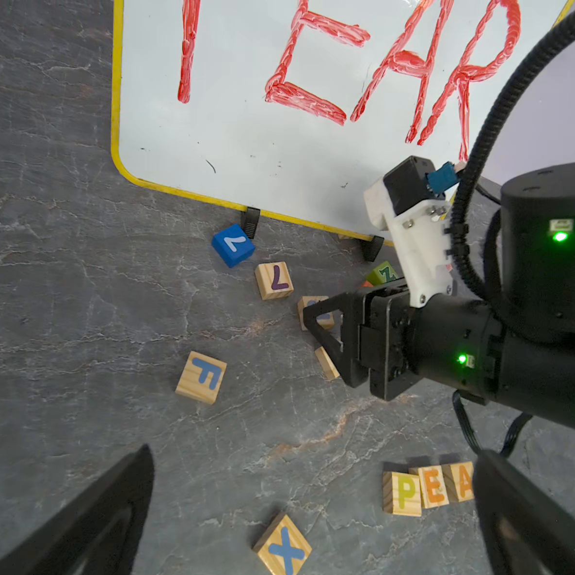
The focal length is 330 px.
Q: How far apart sideways are the gripper tips and the block seen at column 203, row 372, and in what direction?
[A] right 8 centimeters [B] left 8 centimeters
A: B
Q: Tool tip moves 20 centimeters along its heading. Still short of the whiteboard seen at column 236, row 89 afterwards?
[A] No [B] Yes
A: B
Q: How far should the fingers shift up or down, in the wrist frame, to be in line with the whiteboard seen at column 236, row 89?
[A] down 10 centimeters [B] up 10 centimeters
A: B
Q: How far ahead of the fingertips is the block seen at column 203, row 372, measured along the gripper's pointing direction?
[A] 8 centimeters [B] 14 centimeters [C] 4 centimeters [D] 3 centimeters
A: B
